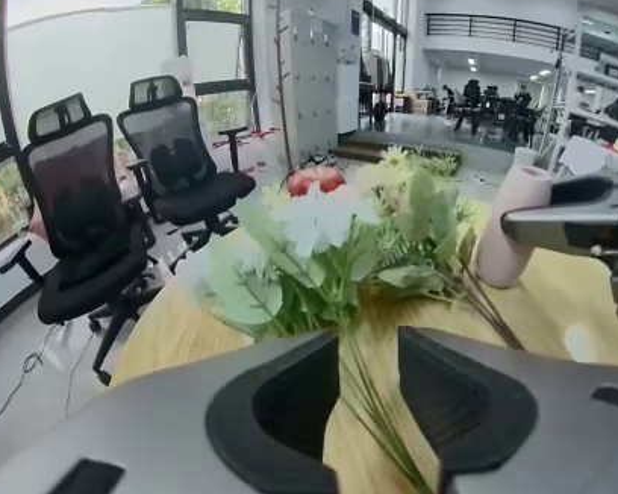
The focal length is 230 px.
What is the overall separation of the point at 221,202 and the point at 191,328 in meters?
1.010

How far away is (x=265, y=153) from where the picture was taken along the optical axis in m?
2.267

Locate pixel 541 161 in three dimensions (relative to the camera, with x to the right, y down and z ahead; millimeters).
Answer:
(2677, -976, 1673)

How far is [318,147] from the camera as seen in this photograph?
111.37 inches

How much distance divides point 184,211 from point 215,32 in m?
2.373

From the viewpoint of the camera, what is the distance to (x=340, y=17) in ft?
8.433

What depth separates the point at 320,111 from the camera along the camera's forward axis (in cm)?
261.3

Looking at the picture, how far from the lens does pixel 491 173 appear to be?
2.103 m

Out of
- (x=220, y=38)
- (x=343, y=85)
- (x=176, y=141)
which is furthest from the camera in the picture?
(x=343, y=85)

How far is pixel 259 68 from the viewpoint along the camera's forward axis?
2.311 m

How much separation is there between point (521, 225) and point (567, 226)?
0.040 meters

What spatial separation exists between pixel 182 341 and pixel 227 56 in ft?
10.289

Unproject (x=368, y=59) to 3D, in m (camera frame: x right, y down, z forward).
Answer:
(0.960, -3.565, 3.412)

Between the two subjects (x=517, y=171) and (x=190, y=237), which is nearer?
(x=517, y=171)

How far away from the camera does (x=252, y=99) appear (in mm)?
2592

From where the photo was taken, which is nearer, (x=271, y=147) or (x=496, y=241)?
(x=496, y=241)

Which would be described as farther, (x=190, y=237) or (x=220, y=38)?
(x=220, y=38)

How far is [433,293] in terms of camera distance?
0.197 metres

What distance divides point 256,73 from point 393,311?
3147mm

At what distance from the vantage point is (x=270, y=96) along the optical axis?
2401 millimetres

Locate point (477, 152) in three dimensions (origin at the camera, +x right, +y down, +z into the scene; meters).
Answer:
(2.171, -1.240, 2.288)

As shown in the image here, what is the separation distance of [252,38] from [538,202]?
329.3cm

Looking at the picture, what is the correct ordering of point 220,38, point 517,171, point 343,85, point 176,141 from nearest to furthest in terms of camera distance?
point 517,171
point 176,141
point 220,38
point 343,85
